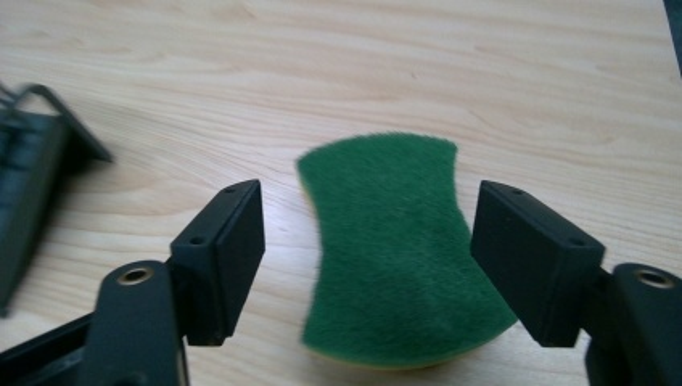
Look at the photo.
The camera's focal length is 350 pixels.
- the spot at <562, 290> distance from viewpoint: 7.1 cm.
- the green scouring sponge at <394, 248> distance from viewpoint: 14.0 cm.
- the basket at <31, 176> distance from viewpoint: 16.3 cm.
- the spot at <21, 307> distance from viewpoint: 16.3 cm.
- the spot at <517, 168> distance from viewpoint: 19.0 cm.
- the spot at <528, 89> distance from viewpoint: 22.1 cm.
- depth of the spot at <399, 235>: 14.3 cm.
